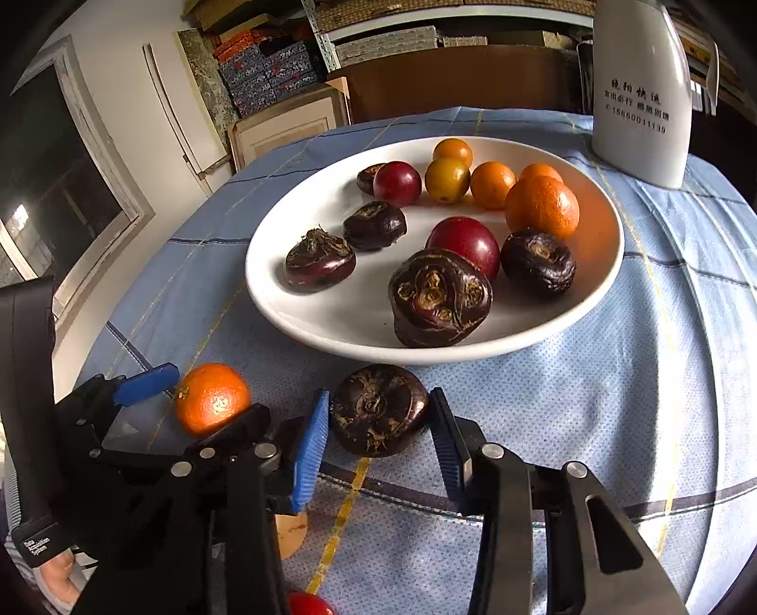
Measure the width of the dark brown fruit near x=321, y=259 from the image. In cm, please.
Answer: Around 4.2 cm across.
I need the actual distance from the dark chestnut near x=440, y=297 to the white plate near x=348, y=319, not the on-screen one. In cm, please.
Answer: Somewhere around 6.2 cm.
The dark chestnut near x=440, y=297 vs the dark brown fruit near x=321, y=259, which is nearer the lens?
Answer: The dark chestnut, it seems.
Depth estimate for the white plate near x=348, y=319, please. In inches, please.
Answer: It's roughly 6.2 in from the lens.
